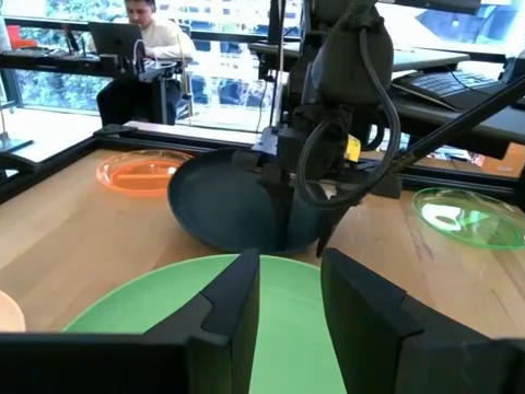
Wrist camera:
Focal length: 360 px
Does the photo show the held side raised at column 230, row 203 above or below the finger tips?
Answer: above
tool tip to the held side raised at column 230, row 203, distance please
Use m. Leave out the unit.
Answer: 0.342
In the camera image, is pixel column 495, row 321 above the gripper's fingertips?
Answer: no
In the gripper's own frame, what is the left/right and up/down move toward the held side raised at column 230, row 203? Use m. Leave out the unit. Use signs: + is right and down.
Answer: -0.044, 0.101
